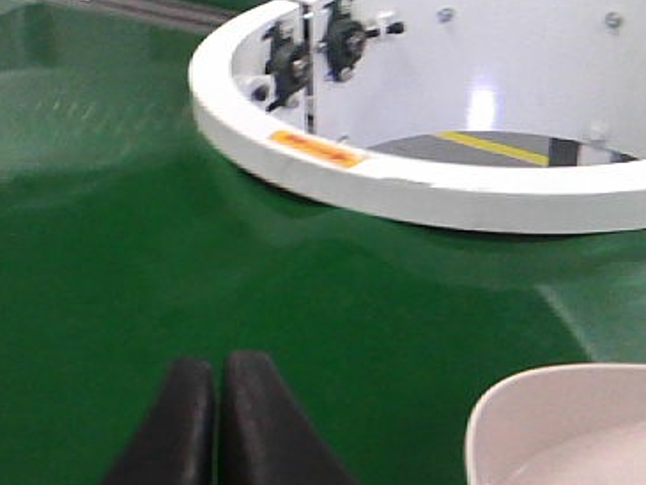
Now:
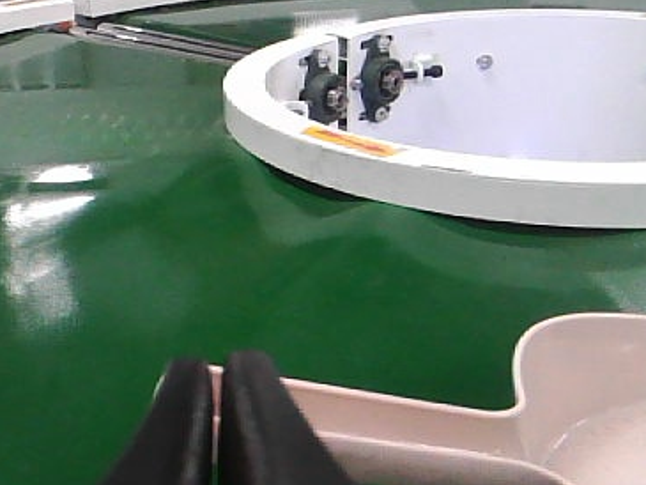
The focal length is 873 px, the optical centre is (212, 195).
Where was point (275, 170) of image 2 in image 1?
[244, 173]
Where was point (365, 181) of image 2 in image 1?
[331, 190]
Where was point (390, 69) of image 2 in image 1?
[352, 31]
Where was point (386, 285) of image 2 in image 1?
[354, 307]
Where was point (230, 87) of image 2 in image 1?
[197, 79]
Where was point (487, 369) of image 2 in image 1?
[446, 403]
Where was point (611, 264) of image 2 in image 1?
[562, 273]
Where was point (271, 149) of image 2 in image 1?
[240, 152]
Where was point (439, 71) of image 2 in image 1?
[401, 27]
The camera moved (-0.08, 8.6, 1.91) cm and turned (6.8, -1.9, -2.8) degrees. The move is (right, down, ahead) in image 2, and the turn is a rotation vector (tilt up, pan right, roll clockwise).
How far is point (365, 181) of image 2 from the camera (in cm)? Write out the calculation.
Match in image 1: (331, 190)
Lens distortion: small
Corrected for the turn = (331, 190) rotated by (-6.8, 1.9, 2.8) degrees = (359, 301)
Shift in y = 301 − 181 = 120 px
Pixels from centre = 301 − 195 = 106 px
Depth = (focal length × move down − pixels from centre × move ahead) / shift = (873 × 8.6 − 106 × 1.91) / 120 = (7507.8 − 202.46) / 120 = 7305.34 / 120 = 60.9 cm
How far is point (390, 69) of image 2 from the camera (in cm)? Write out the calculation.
Match in image 1: (352, 31)
Lens distortion: small
Corrected for the turn = (352, 31) rotated by (-6.8, 1.9, 2.8) degrees = (385, 143)
Shift in y = 143 − 69 = 74 px
Pixels from centre = 143 − 195 = -52 px
Depth = (focal length × move down − pixels from centre × move ahead) / shift = (873 × 8.6 − (-52) × 1.91) / 74 = (7507.8 − (-99.32)) / 74 = 7607.12 / 74 = 102.8 cm
